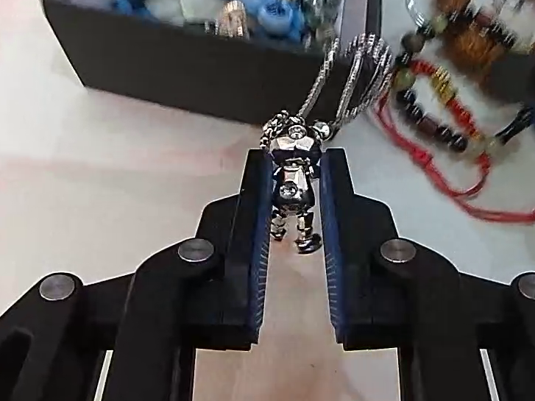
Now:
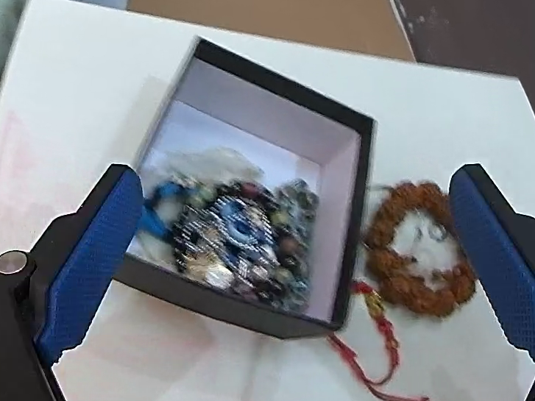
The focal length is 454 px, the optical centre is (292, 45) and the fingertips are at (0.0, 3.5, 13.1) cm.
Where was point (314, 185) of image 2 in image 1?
out of view
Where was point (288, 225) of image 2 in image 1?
out of view
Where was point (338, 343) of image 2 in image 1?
[404, 142]
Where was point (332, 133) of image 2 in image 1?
out of view
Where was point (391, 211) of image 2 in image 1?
out of view
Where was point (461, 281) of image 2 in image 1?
out of view
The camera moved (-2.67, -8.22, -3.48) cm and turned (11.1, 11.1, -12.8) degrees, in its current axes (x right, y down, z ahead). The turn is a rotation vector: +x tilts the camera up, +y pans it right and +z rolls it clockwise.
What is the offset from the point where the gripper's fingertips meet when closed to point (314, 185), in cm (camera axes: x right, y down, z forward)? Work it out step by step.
Same point in image 1: out of view, so can't triangulate
Estimated depth: about 26.0 cm
Right of the camera: about 1.3 cm
Down from the camera: about 8.3 cm
Offset = (right, down, depth) - fingertips = (1.3, 8.3, 26.0) - (0.0, 3.5, 13.1) = (1.3, 4.8, 12.9) cm
Between the fingers? no
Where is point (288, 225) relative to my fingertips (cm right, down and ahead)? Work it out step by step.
Same point in image 1: out of view, so can't triangulate
Estimated depth: about 21.8 cm
Right of the camera: about -0.2 cm
Down from the camera: about 9.1 cm
Offset = (right, down, depth) - fingertips = (-0.2, 9.1, 21.8) - (0.0, 3.5, 13.1) = (-0.2, 5.6, 8.7) cm
Between the fingers? no
